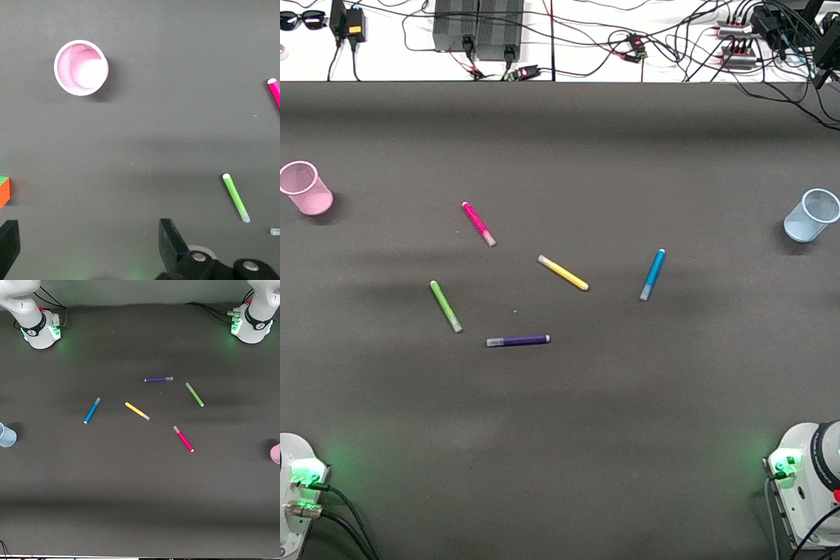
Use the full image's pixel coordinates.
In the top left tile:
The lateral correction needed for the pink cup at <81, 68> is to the left.
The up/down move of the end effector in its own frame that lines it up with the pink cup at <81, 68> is 19.0 centimeters up.
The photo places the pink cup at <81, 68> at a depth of 49.2 centimeters.
